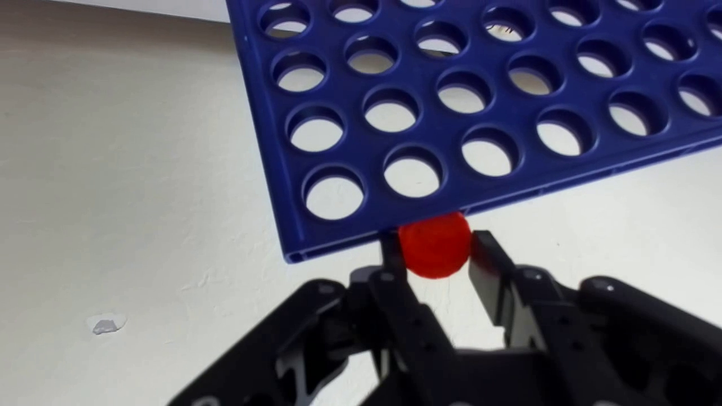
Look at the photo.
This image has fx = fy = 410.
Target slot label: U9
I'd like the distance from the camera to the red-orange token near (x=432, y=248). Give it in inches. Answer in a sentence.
From where the picture was taken, the red-orange token near (x=432, y=248) is about 6.1 inches away.
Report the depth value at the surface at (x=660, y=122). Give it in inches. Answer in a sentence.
The estimated depth of the surface at (x=660, y=122) from the camera is 7.2 inches.
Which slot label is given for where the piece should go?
Slot U9
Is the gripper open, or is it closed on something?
The gripper is closed on an object held between its fingers.
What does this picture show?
A black gripper holds a small round piece next to a plastic rack with rows of round holes, above a pale surface.
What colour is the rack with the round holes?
The rack is dark blue.
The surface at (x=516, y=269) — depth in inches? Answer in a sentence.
In this image, the depth of the surface at (x=516, y=269) is roughly 5.1 inches.
